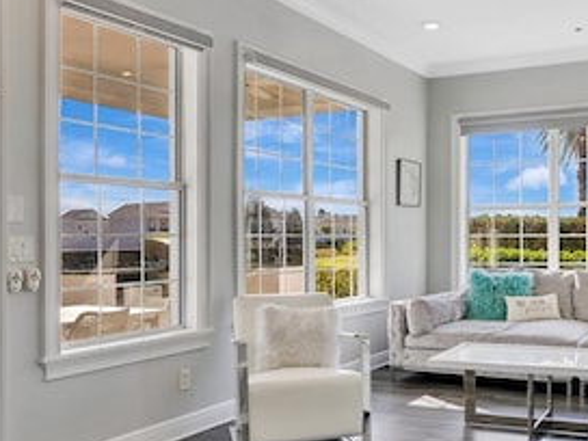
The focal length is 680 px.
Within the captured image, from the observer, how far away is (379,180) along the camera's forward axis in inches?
233

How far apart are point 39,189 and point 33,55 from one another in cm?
60

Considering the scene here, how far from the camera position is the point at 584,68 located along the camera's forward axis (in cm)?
575

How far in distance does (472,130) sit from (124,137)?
3.61 meters

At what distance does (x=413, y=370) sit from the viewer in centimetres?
534

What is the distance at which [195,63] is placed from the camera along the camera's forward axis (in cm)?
418

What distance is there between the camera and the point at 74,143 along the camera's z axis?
145 inches

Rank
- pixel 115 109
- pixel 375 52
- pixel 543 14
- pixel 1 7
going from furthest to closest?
pixel 375 52 > pixel 543 14 > pixel 115 109 > pixel 1 7

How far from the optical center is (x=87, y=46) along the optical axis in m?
3.77

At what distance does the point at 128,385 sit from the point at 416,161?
11.9 feet

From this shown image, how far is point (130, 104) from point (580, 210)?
13.0 ft

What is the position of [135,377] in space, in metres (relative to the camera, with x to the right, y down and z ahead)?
(-0.79, 0.83, 3.77)

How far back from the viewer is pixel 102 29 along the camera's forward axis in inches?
151

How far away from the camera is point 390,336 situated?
540 centimetres

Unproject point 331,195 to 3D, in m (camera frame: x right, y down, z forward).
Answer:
(0.33, -0.19, 5.49)

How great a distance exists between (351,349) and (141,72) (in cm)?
269

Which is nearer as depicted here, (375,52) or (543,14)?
(543,14)

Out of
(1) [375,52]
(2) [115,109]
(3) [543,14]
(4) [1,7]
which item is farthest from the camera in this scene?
(1) [375,52]

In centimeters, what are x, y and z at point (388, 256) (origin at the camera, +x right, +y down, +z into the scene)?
(84, 32, 594)

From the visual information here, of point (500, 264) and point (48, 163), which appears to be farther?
point (500, 264)

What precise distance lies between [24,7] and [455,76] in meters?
4.14

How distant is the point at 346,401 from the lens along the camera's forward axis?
352cm

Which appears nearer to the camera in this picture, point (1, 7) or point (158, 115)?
point (1, 7)
